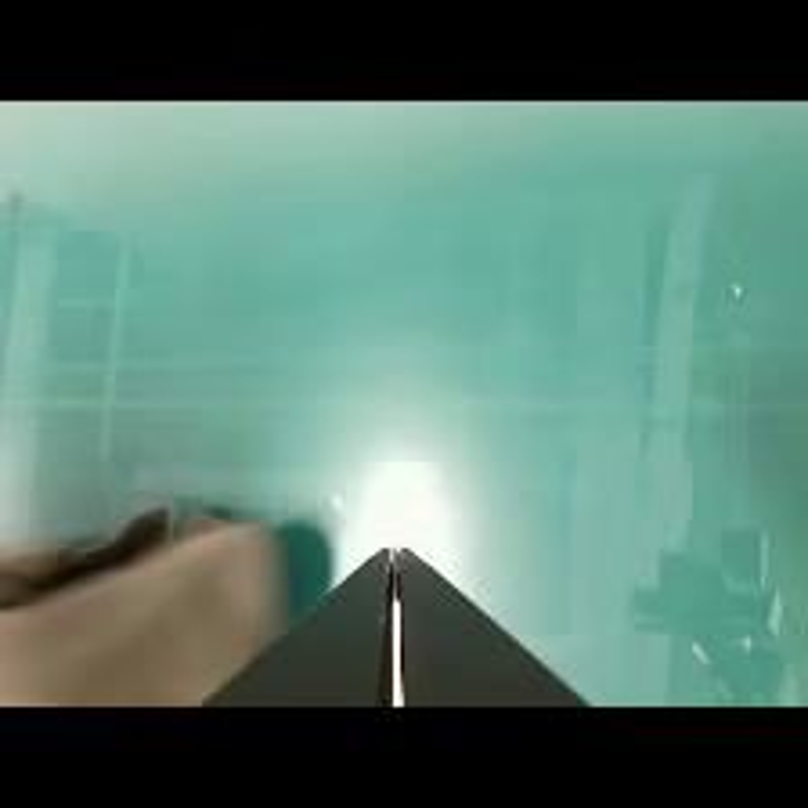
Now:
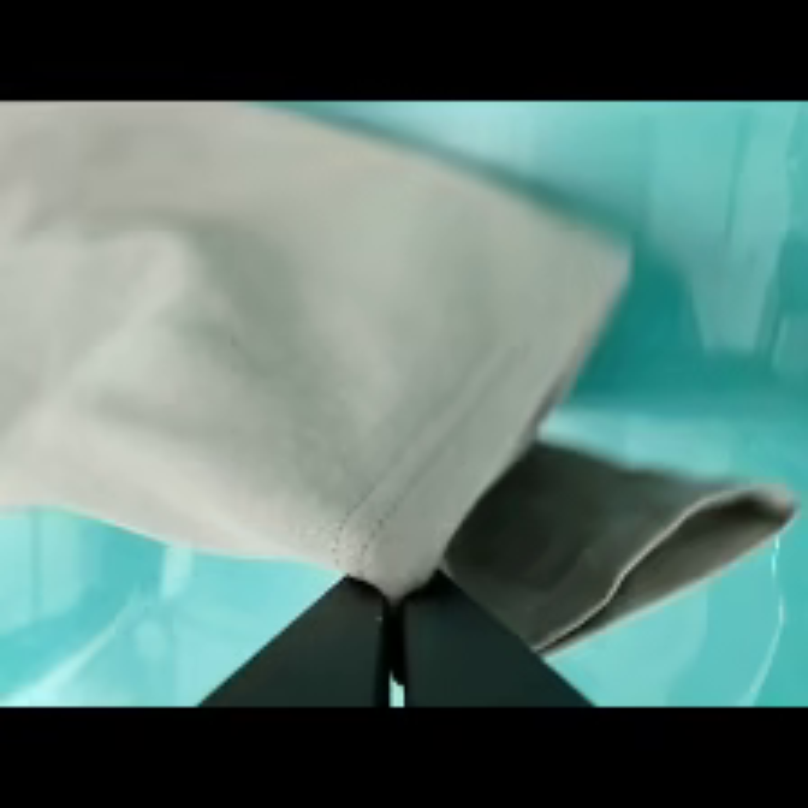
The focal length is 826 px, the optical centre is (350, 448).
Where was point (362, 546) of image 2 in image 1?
moved
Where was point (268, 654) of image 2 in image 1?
on the gripper
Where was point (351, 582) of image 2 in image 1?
on the gripper
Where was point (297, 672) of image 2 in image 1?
on the gripper
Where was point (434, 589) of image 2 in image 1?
on the gripper
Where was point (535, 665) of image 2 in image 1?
on the gripper
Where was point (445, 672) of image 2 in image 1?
on the gripper
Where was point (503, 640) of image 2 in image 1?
on the gripper
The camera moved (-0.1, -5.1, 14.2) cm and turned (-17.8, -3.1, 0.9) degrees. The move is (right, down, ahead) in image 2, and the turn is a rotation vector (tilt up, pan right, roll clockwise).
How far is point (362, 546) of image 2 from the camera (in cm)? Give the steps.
Same point in image 1: it moved, so can't triangulate
Depth by eye ≈ 14.6 cm
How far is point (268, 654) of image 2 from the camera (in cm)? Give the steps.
Same point in image 1: it moves with the camera, so can't triangulate
Depth by eye ≈ 11.8 cm
